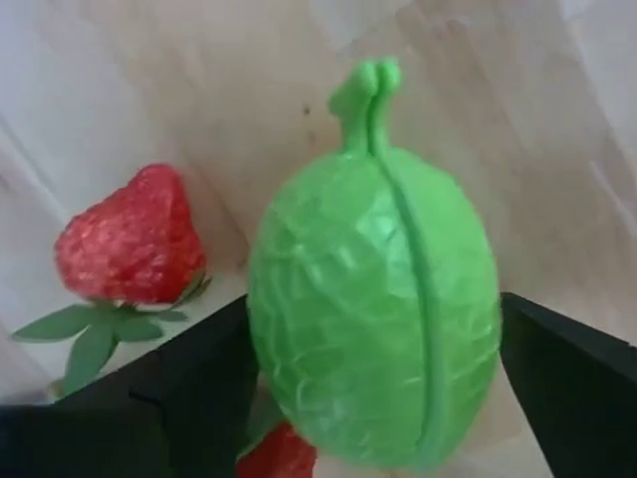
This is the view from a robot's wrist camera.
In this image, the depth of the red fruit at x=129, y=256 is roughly 9.0 cm.
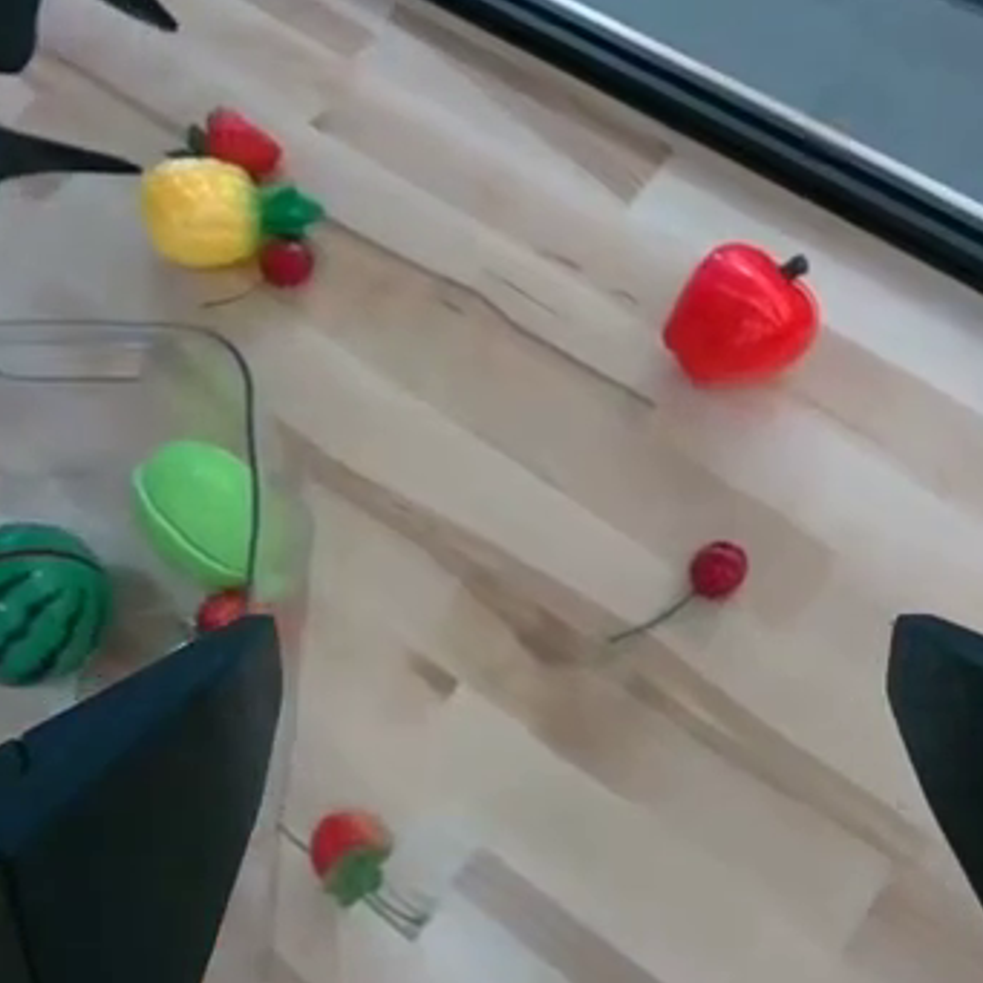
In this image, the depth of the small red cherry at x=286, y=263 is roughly 43.3 cm.
